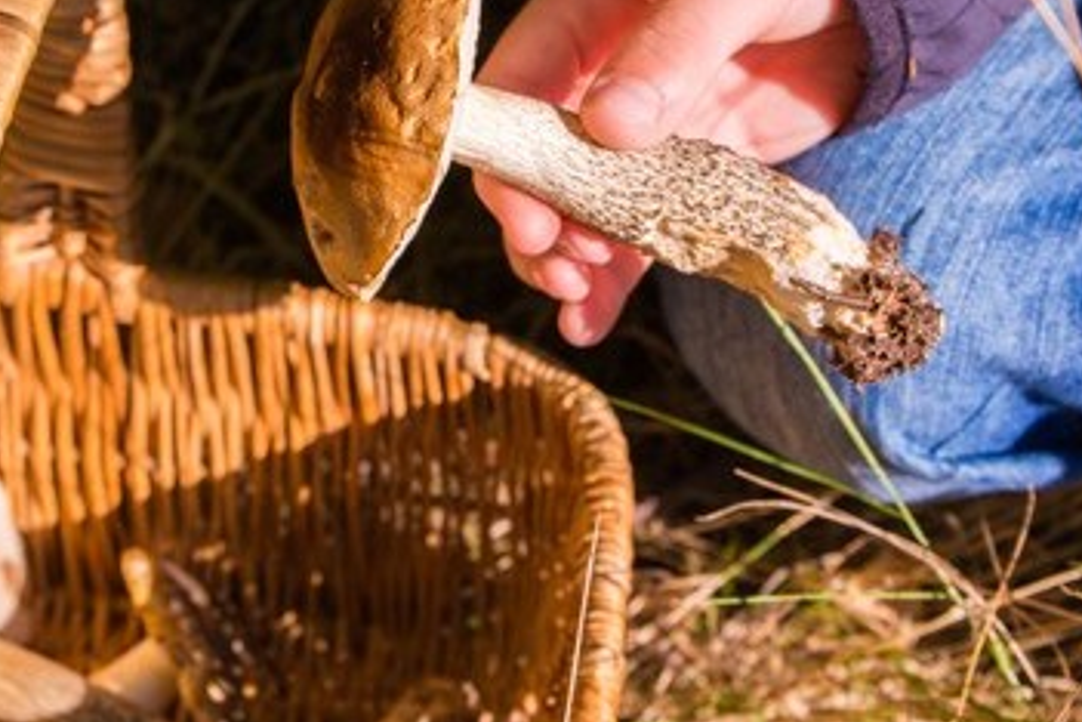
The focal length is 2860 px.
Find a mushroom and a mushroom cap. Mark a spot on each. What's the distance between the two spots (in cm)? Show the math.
Mushroom: at (537, 146), depth ≈ 72.9 cm
Mushroom cap: at (383, 97), depth ≈ 69.1 cm
Gap across the image ≈ 4.1 cm
Depth gap = 72.9 − 69.1 = 3.8 cm
Total distance = √(gap across the image² + depth gap²) = √(4.1² + 3.8²) = 5.6 cm
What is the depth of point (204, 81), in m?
1.045
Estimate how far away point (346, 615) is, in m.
0.914
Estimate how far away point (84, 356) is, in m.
0.892
